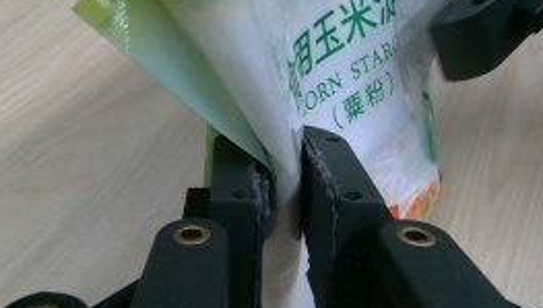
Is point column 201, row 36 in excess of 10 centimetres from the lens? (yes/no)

No.

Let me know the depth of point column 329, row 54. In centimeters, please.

9.7 centimetres.

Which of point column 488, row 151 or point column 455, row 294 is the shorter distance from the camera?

Point column 455, row 294.

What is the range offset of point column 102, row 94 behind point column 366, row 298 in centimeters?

15.1 centimetres.

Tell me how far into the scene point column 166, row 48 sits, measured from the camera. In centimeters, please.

6.8 centimetres.

